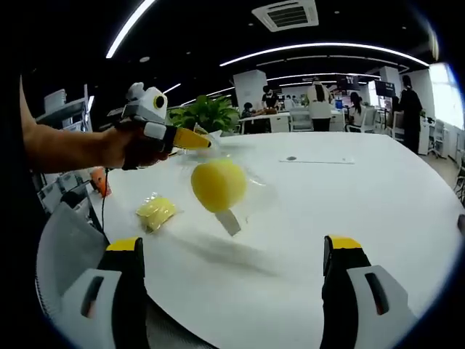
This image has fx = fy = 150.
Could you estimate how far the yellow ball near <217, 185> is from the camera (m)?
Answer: 0.192 meters.
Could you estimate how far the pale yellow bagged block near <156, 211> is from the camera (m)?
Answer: 0.328 meters.
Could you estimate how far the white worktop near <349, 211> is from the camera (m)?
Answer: 0.244 meters.
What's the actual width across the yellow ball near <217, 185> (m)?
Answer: 0.073 meters.
